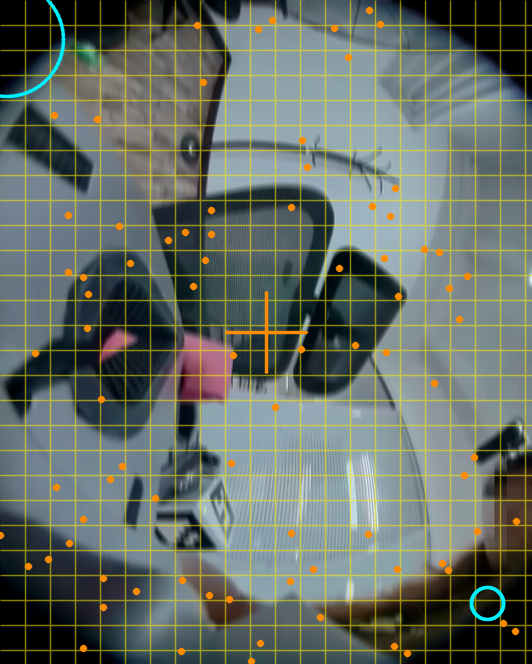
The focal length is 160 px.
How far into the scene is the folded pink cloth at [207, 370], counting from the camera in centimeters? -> In this image, the depth of the folded pink cloth at [207, 370] is roughly 14.6 cm.
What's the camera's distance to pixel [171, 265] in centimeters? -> Pixel [171, 265] lies at roughly 27.7 cm from the camera.
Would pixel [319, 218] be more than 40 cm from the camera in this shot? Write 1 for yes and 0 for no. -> 0
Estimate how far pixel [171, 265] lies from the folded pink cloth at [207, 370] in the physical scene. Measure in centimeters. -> Pixel [171, 265] lies at a distance from the folded pink cloth at [207, 370] of about 25.5 cm.
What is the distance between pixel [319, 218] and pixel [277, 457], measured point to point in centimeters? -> In the real scene, pixel [319, 218] and pixel [277, 457] are separated by 121.4 cm, point to point.
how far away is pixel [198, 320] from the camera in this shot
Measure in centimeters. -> The picture puts pixel [198, 320] at a depth of 37.2 cm.
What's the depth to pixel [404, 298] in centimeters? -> The picture puts pixel [404, 298] at a depth of 22.9 cm.
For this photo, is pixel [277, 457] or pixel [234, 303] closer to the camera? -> In the depth comparison of pixel [277, 457] and pixel [234, 303], the closer one is pixel [234, 303].
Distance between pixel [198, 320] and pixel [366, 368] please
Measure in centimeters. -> The real-world distance between pixel [198, 320] and pixel [366, 368] is approximately 204.2 cm.
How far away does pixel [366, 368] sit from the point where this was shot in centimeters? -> Pixel [366, 368] has a depth from the camera of 173.2 cm.
